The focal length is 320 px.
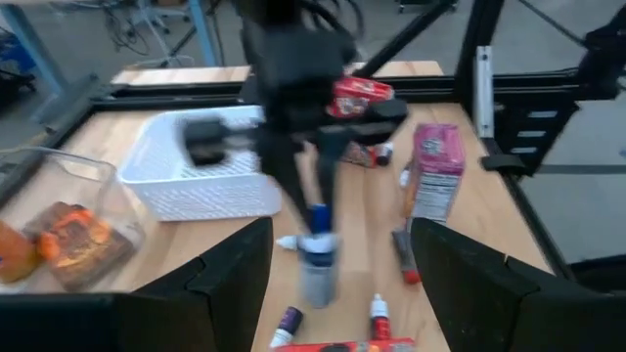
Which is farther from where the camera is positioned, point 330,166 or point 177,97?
point 177,97

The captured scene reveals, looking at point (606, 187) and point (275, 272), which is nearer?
point (275, 272)

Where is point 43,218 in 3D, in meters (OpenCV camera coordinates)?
(-0.346, 0.050, 0.398)

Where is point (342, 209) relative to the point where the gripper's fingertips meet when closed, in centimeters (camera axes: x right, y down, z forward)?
(2.6, 2.2, 31.6)

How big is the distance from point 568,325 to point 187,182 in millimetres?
368

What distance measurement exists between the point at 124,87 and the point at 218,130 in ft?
1.934

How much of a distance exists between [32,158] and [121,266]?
0.296 m

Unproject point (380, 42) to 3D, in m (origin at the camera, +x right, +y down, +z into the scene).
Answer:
(0.621, -1.296, 2.999)

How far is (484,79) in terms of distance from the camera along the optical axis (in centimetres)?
52.7

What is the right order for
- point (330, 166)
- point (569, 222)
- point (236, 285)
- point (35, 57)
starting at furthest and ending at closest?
point (35, 57) → point (569, 222) → point (330, 166) → point (236, 285)

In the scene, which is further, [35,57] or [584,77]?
[35,57]

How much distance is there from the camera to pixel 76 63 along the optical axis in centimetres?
290.8

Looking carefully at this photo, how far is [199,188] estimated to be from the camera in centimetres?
37.3

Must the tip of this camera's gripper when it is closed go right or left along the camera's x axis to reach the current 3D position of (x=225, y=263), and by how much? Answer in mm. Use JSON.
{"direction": "left", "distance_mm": 31}

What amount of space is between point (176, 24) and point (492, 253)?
4.018 meters

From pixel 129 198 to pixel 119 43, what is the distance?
3.471 metres

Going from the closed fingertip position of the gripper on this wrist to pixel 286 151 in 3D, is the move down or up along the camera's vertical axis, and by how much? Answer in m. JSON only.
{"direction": "up", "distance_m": 0.040}

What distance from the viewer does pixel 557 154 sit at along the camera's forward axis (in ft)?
5.566

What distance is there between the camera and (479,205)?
1.378 feet

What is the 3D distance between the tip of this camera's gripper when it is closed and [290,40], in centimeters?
14.6

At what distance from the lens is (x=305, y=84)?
0.707ft

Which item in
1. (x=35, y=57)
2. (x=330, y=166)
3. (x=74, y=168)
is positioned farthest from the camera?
(x=35, y=57)

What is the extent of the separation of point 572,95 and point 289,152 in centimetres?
61.8

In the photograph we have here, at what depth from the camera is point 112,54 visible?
3003 mm

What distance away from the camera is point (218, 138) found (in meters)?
0.224

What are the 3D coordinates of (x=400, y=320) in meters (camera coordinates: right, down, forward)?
(0.086, 0.143, 0.319)

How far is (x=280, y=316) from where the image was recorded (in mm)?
328
